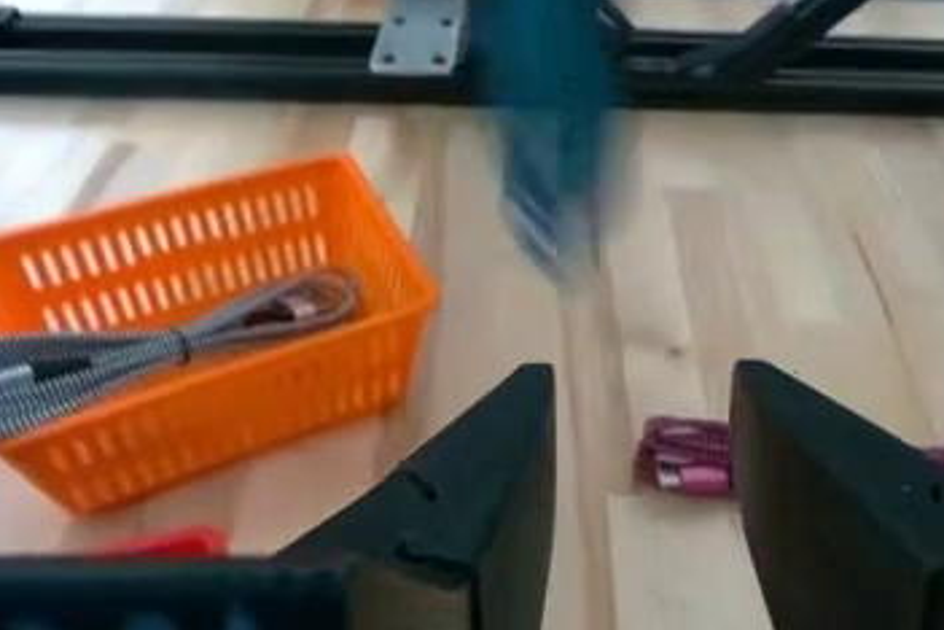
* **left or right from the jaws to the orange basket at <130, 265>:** left
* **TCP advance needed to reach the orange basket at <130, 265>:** 23.5 cm
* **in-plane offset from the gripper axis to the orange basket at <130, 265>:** 19.0 cm left and 7.6 cm down
